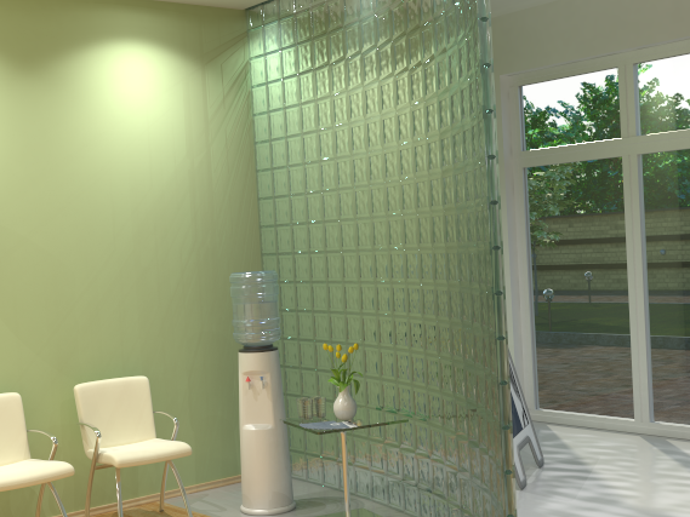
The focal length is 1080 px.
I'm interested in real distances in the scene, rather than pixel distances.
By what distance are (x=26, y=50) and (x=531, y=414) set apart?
519cm

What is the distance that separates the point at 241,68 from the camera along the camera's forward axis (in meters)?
7.69

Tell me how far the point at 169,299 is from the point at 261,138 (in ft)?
4.38

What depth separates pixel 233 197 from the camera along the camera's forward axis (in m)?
7.62

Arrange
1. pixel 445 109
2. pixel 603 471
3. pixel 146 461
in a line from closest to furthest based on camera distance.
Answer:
pixel 445 109 < pixel 146 461 < pixel 603 471

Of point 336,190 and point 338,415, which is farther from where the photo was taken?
point 336,190

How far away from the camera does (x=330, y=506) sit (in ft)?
22.1

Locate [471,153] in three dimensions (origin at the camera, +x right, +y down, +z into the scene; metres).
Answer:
(0.60, -0.50, 5.16)

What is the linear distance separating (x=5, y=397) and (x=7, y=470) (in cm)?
53

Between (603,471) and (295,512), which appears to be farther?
(603,471)

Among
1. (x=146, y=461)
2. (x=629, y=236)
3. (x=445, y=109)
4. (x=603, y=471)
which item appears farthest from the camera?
(x=629, y=236)

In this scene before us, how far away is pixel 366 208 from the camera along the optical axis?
6644 millimetres

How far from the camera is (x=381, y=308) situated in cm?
656

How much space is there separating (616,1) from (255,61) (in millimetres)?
2852

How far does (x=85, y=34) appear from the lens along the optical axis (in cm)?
693

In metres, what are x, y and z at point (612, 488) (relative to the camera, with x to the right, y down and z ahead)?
(1.70, 1.46, 6.77)

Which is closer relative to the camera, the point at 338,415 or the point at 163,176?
the point at 338,415

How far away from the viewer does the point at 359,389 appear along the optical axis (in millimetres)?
6858

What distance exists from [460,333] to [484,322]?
509 mm

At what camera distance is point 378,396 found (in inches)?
262

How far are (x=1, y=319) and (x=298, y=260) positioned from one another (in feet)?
6.54

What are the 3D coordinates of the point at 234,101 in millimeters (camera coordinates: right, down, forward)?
(-780, -1114, 7642)

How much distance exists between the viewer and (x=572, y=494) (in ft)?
21.9
